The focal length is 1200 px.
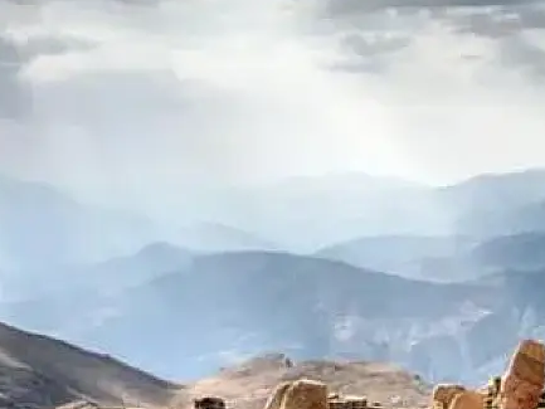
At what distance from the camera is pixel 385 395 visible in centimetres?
5802

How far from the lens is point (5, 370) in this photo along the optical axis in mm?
67565

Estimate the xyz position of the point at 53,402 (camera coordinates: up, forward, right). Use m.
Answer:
(-10.46, 64.52, -11.57)

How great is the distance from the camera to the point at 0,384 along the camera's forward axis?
6382 cm

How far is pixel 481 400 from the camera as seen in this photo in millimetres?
20525

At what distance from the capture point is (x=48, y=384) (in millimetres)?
68430

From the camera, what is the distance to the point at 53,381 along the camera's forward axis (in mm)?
69806

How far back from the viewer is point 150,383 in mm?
76761

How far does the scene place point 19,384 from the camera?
65.3 m

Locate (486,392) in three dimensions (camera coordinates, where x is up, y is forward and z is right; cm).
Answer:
(-389, 2489, 444)

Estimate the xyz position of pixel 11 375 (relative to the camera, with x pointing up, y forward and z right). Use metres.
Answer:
(-9.37, 66.80, -14.24)

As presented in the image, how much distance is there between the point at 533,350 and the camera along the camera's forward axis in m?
22.9
